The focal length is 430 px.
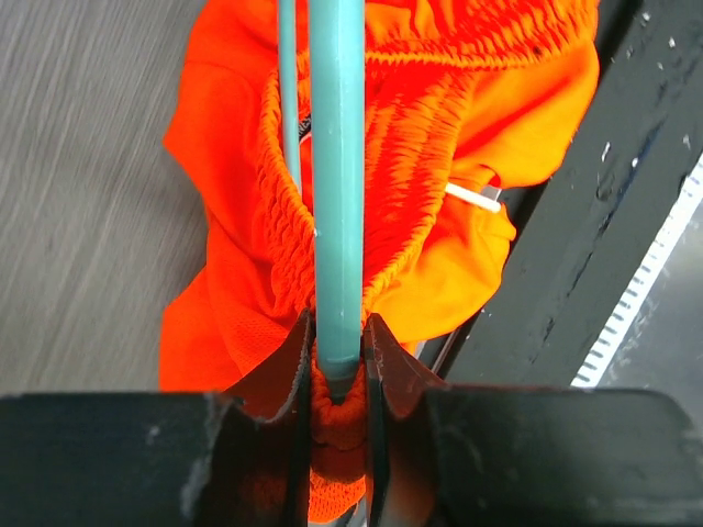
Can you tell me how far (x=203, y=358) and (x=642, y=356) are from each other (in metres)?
0.34

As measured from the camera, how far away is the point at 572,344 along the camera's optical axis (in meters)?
0.33

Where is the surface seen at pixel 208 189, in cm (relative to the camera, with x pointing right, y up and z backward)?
(-7.3, 3.9, -21.7)

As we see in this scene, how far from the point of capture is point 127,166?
0.25 m

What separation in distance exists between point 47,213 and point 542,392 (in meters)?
0.29

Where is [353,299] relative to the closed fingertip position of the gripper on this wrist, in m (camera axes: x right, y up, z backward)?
(0.003, 0.011, 0.053)

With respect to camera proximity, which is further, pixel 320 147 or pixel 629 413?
pixel 320 147

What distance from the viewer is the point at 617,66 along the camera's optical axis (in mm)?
303

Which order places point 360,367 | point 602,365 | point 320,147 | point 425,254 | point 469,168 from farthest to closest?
point 602,365, point 425,254, point 469,168, point 360,367, point 320,147

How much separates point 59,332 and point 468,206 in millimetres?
257

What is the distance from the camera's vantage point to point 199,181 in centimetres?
21.8

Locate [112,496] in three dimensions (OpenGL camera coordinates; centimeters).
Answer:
(-1.7, -1.6, -2.9)

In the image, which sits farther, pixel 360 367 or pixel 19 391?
pixel 19 391

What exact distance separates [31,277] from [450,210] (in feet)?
0.82

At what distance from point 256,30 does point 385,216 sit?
122mm

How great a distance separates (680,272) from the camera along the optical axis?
0.34 meters

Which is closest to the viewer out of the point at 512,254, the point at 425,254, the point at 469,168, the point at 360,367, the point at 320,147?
the point at 320,147

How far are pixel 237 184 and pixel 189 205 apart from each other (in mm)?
61

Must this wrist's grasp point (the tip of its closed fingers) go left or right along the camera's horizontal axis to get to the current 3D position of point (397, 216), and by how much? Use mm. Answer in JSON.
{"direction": "right", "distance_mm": 23}

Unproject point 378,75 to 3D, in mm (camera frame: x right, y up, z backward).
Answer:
(13, 94, -212)

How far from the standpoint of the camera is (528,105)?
10.11 inches

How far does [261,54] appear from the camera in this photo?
0.22m

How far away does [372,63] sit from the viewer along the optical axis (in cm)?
20.4

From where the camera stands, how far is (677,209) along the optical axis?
33.2 cm

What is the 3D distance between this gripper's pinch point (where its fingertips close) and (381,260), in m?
0.03

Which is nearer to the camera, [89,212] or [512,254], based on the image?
[89,212]

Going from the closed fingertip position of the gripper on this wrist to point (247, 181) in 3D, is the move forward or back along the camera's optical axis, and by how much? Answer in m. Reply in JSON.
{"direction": "forward", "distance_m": 0.070}
